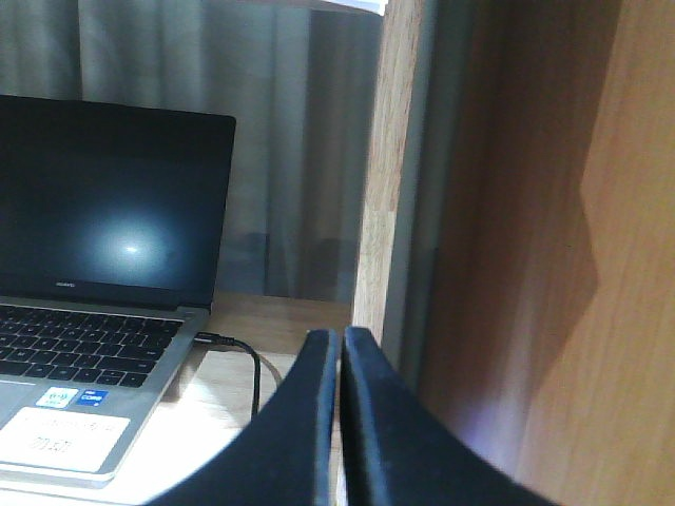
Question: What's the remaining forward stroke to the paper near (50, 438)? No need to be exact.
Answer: 19 cm.

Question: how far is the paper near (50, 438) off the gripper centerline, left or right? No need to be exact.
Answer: 19 cm to the left.

